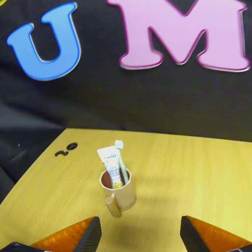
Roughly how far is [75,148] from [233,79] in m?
0.630

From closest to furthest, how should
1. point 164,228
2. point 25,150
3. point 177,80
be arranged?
1. point 164,228
2. point 177,80
3. point 25,150

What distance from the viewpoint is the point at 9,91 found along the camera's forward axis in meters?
0.553

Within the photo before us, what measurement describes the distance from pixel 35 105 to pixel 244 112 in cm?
85.3

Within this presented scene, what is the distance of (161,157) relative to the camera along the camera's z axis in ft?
1.751

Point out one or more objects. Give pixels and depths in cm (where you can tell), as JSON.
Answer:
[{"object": "cup", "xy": [119, 192], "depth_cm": 32.0}, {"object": "toothpaste", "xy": [112, 162]}, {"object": "desktop", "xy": [226, 190], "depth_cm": 37.2}]

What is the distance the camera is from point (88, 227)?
0.103 meters

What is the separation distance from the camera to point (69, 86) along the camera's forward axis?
0.535m

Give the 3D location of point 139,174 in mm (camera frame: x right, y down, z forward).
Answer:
(41, 173, 480)

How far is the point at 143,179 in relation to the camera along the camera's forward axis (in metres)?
0.461

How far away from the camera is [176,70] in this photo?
16.31 inches

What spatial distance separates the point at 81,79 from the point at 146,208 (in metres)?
0.494

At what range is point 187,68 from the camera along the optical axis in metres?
0.398

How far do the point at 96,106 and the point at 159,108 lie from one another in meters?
0.232

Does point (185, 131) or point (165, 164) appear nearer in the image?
point (165, 164)

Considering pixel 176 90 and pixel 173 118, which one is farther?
pixel 173 118

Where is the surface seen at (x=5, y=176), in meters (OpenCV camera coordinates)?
(-0.699, 0.286, 0.667)

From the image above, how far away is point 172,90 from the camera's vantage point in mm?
467
